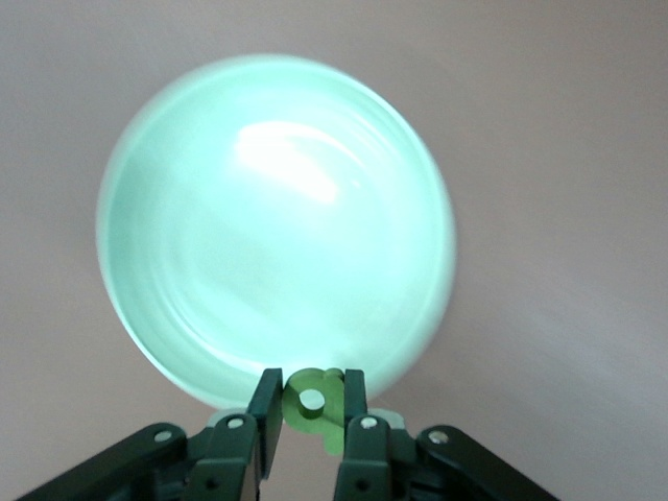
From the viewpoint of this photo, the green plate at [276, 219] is 9.7 inches away.
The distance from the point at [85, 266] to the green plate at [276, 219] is 5.2 inches.
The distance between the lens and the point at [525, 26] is 8.9 inches.
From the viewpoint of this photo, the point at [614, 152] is 8.9 inches away.
